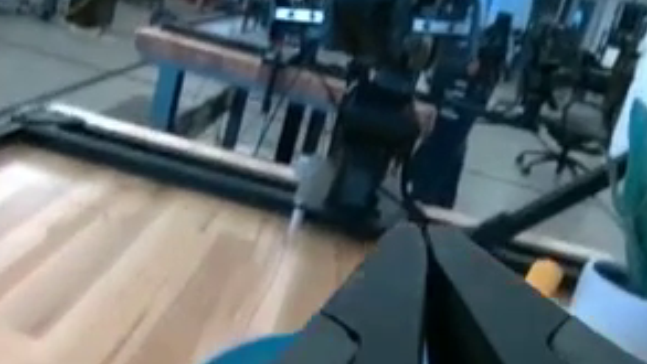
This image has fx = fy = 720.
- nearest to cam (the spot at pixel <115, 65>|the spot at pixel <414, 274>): The spot at pixel <414, 274>
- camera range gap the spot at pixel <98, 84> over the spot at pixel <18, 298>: 371.4 cm
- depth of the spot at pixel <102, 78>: 441.7 cm
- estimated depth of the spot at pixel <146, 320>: 51.0 cm
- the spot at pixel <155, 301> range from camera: 54.0 cm
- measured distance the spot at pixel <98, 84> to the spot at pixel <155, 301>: 391.0 cm
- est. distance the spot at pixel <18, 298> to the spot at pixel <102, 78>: 414.4 cm
